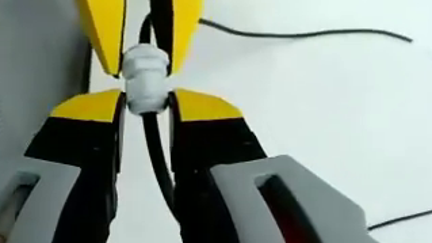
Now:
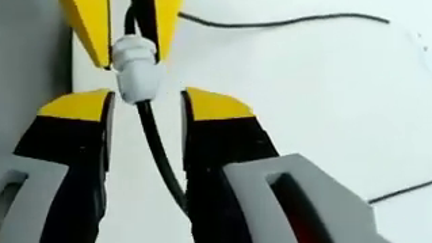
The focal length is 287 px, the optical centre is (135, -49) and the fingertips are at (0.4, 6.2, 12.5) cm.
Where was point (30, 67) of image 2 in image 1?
[45, 67]
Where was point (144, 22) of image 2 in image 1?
[160, 30]
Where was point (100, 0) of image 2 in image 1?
[117, 5]
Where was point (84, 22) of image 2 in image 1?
[97, 27]
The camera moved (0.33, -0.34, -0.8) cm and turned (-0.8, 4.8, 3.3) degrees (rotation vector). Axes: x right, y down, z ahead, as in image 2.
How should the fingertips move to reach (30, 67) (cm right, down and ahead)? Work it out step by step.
Match in image 1: (45, 67)
Lens distortion: too large to triangulate
Depth: about 29.6 cm
Right of the camera: about -12.1 cm
Down from the camera: about 13.3 cm
From the fingertips = (right, down, depth) - fingertips = (-12.1, 13.3, 29.6) - (0.4, 6.2, 12.5) = (-12.5, 7.1, 17.1) cm
Between the fingers? no
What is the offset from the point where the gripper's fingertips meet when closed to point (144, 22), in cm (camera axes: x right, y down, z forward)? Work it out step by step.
Match in image 1: (160, 30)
Lens distortion: small
Without the rotation = (160, 30) rotated by (0.8, -4.8, -3.3) degrees = (140, 25)
Disparity in x = 140 - 144 = -4 px, too small to triangulate
Depth: about 16.5 cm
Right of the camera = (x - centre x) * depth / focal length = (144 - 135) * 16.5 / 287 = 0.5 cm
Down from the camera = (y - centre y) * depth / focal length = (22 - (-49)) * 16.5 / 287 = 4.1 cm
From the fingertips = (right, down, depth) - fingertips = (0.5, 4.1, 16.5) - (0.4, 6.2, 12.5) = (0.1, -2.1, 4.0) cm
Between the fingers? no
